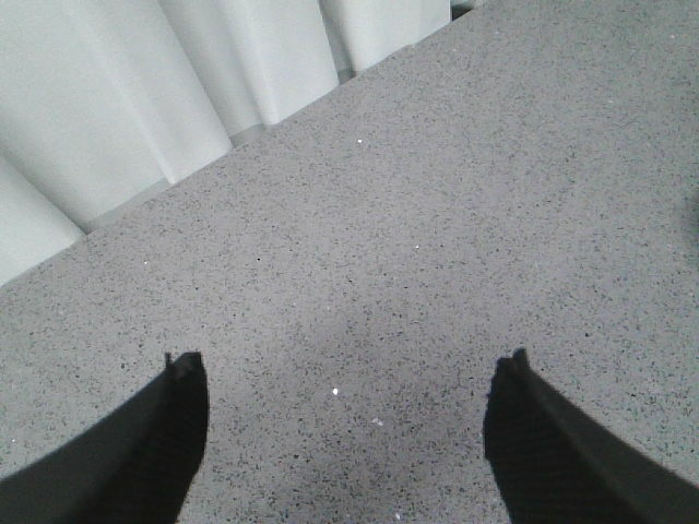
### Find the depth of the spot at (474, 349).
Approximately 0.41 m.

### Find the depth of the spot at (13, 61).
Approximately 0.37 m.

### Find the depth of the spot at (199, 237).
Approximately 0.48 m.

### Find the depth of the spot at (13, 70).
Approximately 0.37 m.

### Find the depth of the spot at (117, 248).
Approximately 0.48 m.

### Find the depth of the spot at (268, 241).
Approximately 0.47 m.

